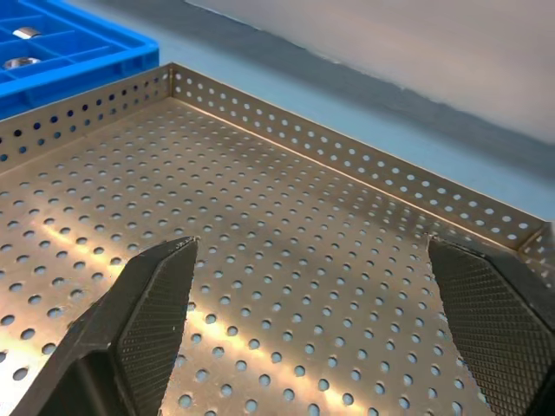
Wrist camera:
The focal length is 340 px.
what's the real distance the surface at 255,122 to the surface at 451,331
(Unit: inches) Leave out the unit.
12.3
quick check: the surface at 451,331 or the surface at 115,96 closer to cam?
surface at 451,331
Checking: how far is the surface at 48,126 from my camera right now (inches)? Leave out the unit.
11.3
